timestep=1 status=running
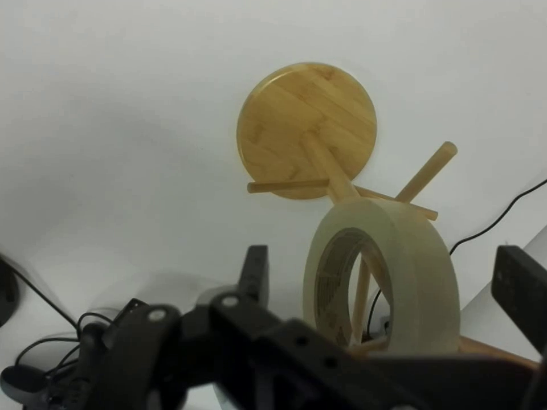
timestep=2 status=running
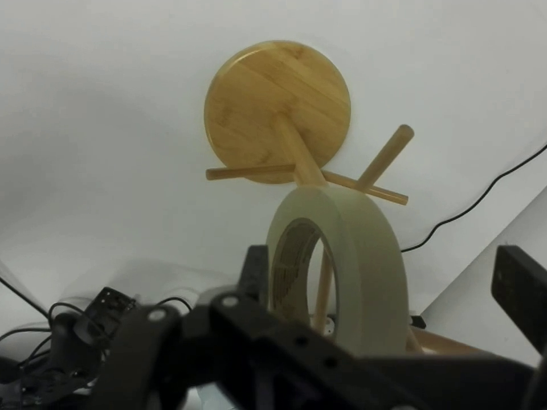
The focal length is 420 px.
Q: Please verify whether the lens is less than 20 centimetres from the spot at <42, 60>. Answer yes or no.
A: no
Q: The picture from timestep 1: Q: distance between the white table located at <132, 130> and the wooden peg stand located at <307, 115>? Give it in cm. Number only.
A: 19.0
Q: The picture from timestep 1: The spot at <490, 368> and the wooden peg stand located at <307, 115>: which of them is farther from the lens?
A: wooden peg stand located at <307, 115>
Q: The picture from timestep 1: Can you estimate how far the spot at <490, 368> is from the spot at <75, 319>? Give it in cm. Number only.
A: 58.3
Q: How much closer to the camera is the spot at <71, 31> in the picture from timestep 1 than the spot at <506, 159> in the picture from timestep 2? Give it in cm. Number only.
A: 15.4
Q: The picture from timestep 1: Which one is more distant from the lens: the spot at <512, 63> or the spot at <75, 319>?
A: spot at <75, 319>
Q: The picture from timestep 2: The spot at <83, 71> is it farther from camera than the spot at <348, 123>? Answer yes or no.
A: no
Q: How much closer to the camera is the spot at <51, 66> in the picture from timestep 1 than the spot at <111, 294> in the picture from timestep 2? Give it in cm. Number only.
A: 13.3
